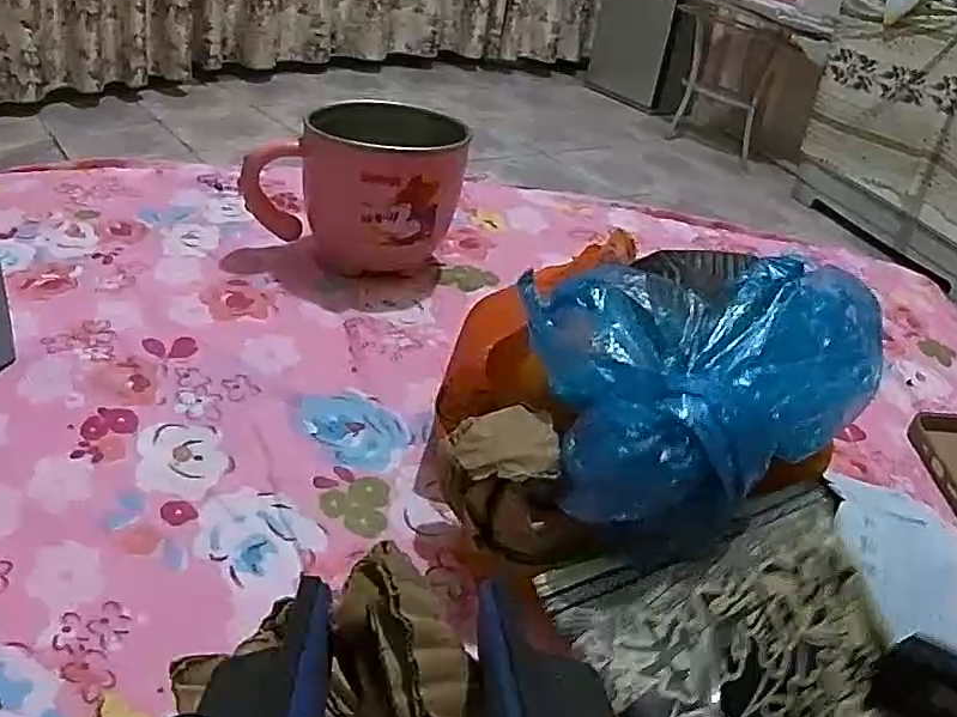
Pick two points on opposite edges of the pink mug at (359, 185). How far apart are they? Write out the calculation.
Actual span ~ 10.4 cm
Edge pixels: (242, 162), (457, 205)
Span in pixels = sqrt((457 - 242)**2 + (205 - 162)**2) = 219 px
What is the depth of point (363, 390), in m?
0.29
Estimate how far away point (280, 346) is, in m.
0.31
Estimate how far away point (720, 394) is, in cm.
18.7
